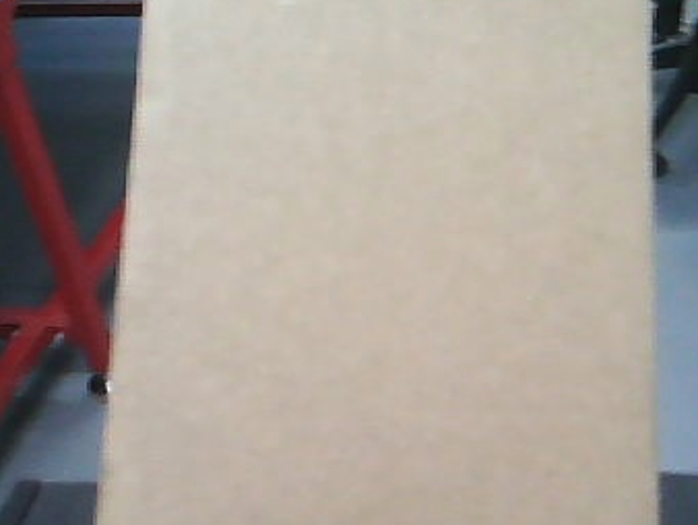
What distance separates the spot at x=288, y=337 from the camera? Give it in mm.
About 87 millimeters.
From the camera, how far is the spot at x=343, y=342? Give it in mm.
About 87 millimeters.
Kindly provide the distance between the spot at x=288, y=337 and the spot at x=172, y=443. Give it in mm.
About 13 millimeters.
